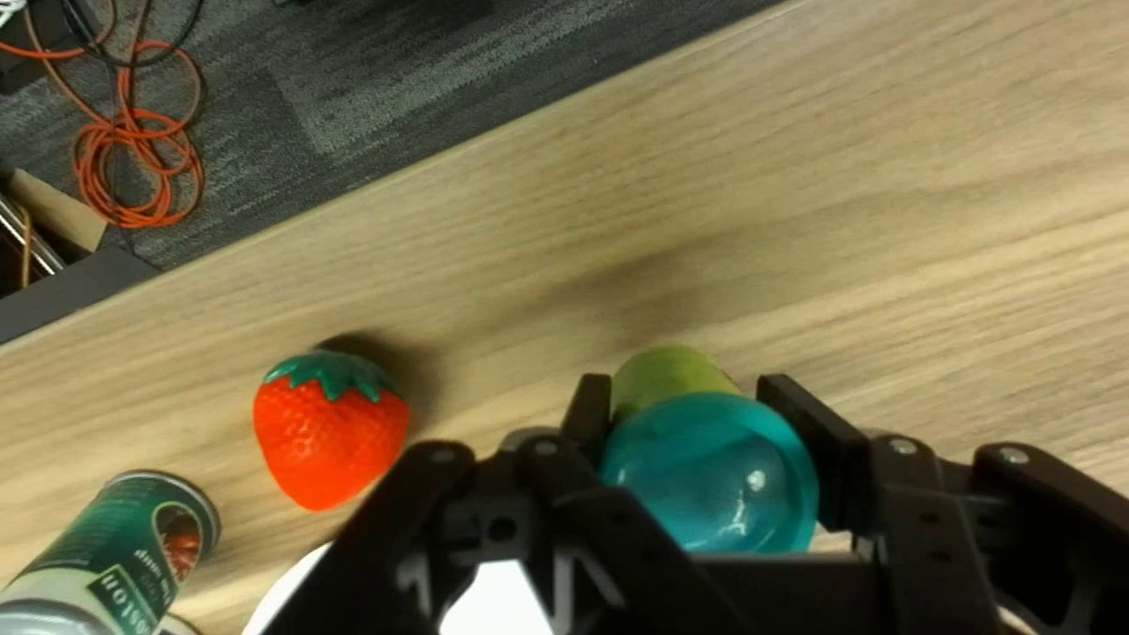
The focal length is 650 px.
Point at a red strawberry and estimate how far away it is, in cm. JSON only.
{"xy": [331, 408], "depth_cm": 18.6}
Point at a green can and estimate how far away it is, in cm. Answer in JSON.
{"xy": [100, 583], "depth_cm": 19.6}
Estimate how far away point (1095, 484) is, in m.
0.112
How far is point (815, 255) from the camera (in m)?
0.207
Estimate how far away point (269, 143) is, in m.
1.239
